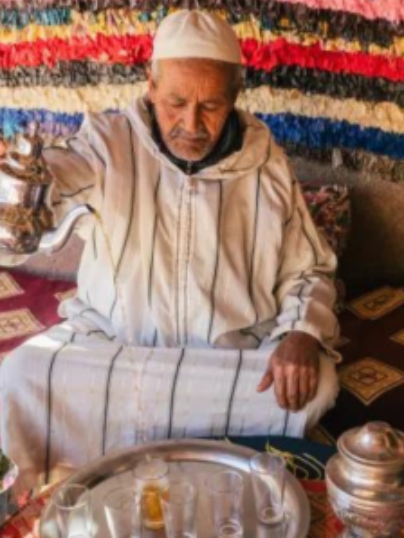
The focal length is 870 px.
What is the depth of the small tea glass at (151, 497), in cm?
141.6
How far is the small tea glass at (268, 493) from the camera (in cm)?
146.4
